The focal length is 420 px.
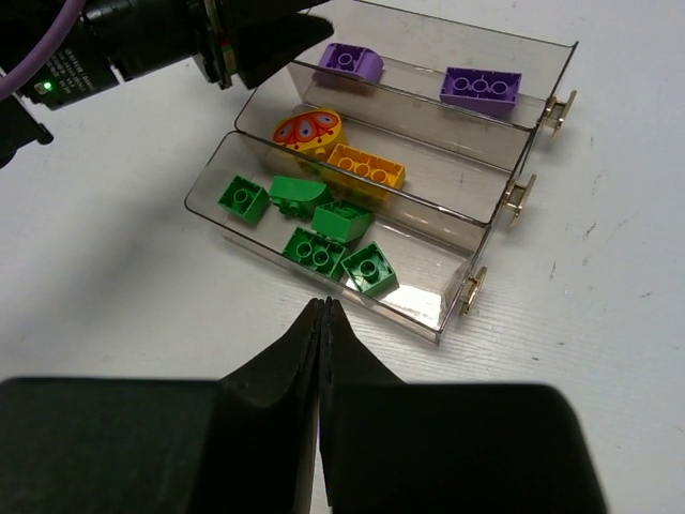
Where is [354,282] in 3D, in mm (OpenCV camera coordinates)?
(9, 15, 327)

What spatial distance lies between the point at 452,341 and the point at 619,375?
0.375 ft

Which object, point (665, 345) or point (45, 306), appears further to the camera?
point (45, 306)

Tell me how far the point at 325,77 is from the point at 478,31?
12.9 cm

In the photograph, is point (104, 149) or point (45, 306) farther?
point (104, 149)

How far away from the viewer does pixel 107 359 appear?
1.236ft

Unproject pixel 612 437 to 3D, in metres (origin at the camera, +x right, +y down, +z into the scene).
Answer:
(0.180, 0.116, 0.277)

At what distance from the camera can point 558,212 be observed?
33.2 centimetres

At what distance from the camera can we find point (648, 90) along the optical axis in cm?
34.7

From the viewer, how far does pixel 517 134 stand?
0.991 feet

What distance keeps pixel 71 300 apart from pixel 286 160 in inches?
10.11

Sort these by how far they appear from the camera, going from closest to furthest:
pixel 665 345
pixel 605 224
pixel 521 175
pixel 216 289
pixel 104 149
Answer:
1. pixel 665 345
2. pixel 605 224
3. pixel 521 175
4. pixel 216 289
5. pixel 104 149

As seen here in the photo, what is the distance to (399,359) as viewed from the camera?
0.32m

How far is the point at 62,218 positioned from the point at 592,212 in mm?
506

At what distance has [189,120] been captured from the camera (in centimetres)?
44.5

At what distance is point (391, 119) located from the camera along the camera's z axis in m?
0.38

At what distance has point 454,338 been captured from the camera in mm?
319
